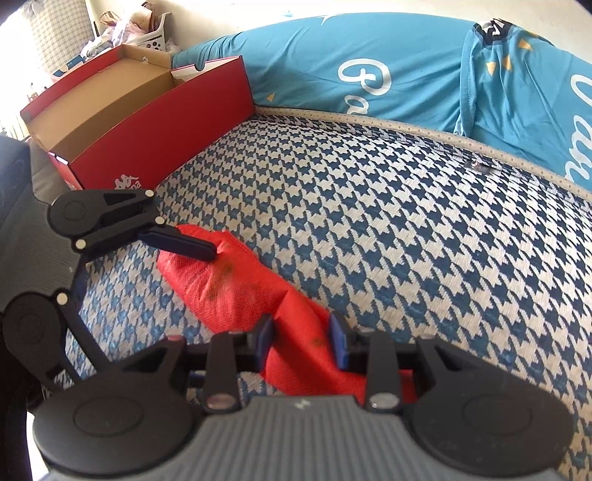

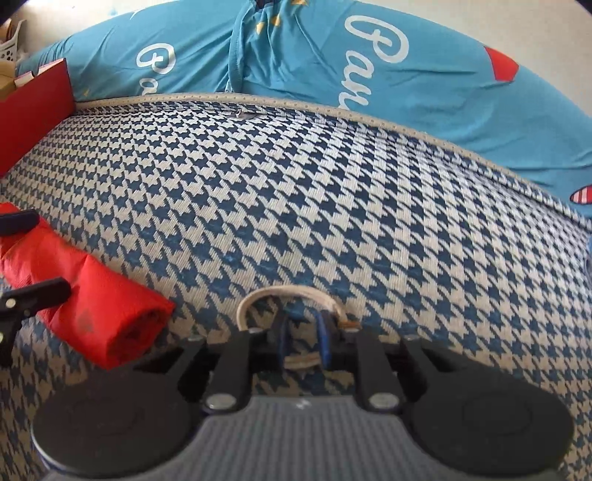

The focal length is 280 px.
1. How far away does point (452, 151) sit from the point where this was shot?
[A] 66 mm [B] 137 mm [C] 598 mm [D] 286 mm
D
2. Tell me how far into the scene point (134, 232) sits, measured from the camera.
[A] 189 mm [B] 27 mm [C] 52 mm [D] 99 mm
A
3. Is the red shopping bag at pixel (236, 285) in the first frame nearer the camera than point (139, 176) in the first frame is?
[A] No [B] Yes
B
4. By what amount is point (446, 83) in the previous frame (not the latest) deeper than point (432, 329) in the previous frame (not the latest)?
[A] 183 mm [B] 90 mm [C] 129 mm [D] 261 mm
B
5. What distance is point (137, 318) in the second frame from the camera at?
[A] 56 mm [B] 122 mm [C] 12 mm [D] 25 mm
B
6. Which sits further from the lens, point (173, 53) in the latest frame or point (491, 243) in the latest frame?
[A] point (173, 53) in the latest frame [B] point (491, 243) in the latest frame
A
